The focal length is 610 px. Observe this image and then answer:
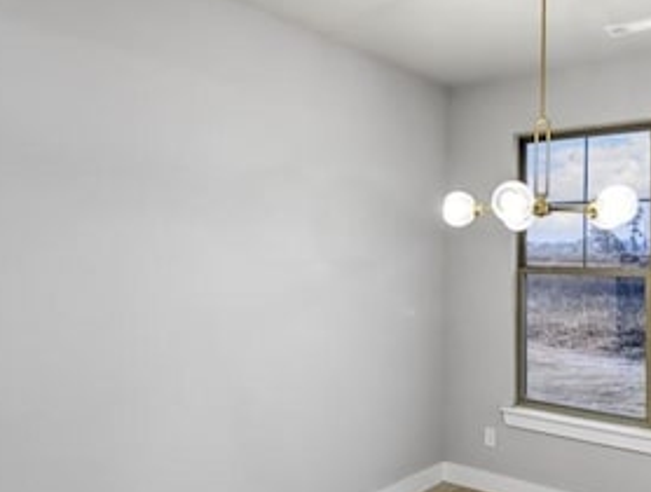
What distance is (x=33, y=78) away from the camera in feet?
7.80

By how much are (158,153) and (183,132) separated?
16 cm

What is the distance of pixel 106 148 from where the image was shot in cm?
255

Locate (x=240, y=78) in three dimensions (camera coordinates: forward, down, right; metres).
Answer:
(2.99, -0.76, -0.36)

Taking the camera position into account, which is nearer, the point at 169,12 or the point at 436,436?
the point at 169,12

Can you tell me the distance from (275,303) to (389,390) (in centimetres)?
107

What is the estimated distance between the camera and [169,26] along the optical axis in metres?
2.75

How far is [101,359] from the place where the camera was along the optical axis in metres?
2.50

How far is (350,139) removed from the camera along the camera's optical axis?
3500 mm

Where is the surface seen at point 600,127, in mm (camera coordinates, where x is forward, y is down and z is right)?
(3464, -703, 1655)

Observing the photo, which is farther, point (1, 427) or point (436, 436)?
point (436, 436)

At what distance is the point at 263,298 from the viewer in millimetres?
3051

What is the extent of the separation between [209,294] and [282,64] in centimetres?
119

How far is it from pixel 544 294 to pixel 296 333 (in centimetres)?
167

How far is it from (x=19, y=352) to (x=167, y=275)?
0.61 meters

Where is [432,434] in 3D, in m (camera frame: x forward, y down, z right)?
(4.02, 1.28, 0.74)

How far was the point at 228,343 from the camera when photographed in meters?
2.90

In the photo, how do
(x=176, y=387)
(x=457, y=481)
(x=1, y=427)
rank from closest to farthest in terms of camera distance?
(x=1, y=427), (x=176, y=387), (x=457, y=481)

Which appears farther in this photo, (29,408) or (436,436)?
(436,436)

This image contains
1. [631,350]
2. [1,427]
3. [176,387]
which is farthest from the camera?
[631,350]

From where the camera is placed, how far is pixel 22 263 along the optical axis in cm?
232

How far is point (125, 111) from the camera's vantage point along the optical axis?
2.60 metres

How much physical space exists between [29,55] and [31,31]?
0.28 feet
